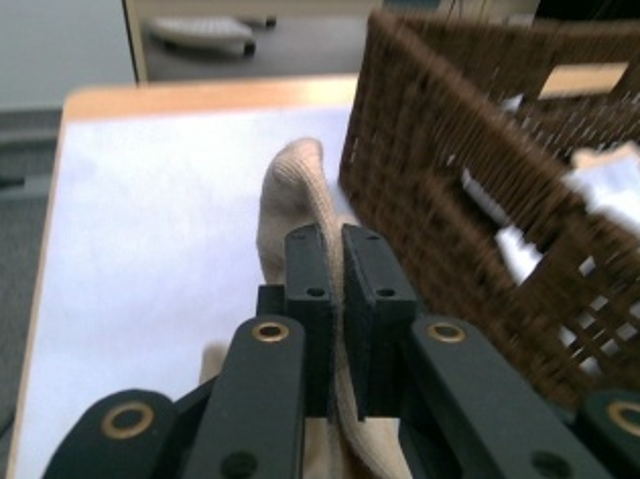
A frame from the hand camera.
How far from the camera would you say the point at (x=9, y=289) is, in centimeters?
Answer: 94.2 centimeters.
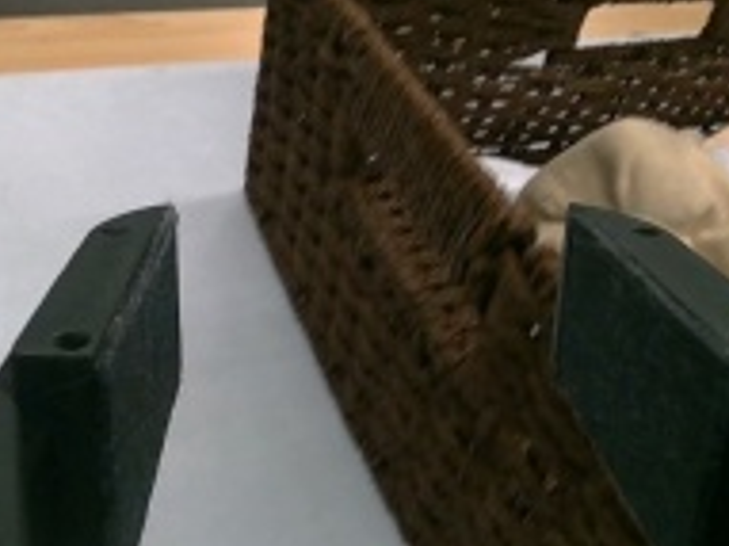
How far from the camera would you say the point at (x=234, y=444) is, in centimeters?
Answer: 27.8 centimeters.
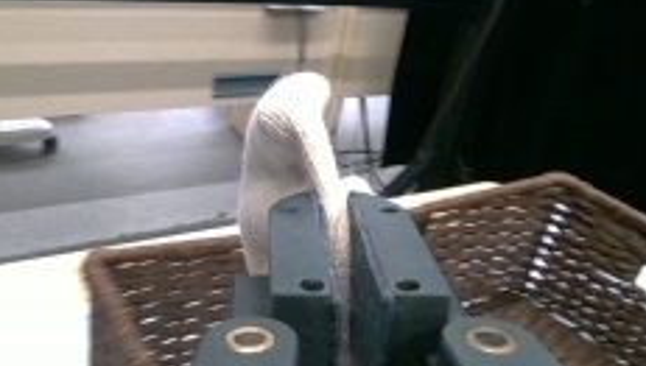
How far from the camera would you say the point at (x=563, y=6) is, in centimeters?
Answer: 157.1 centimeters.
